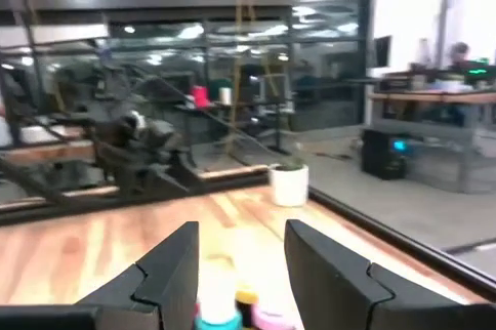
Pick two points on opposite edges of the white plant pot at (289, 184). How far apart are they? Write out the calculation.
Real span: about 7.3 cm
Edges: (272, 187), (308, 185)
Span in the image = sqrt((308 - 272)^2 + (187 - 185)^2) = 36 px
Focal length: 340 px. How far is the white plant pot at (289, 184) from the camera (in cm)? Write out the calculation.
Depth = focal length * real span / span in the image = 340 * 7.3 / 36 = 68.9 cm
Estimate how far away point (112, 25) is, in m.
4.384
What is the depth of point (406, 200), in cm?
294.3
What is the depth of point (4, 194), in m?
1.618
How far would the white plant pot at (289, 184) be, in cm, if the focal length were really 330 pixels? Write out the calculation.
Depth = focal length * real span / span in the image = 330 * 7.3 / 36 = 66.9 cm
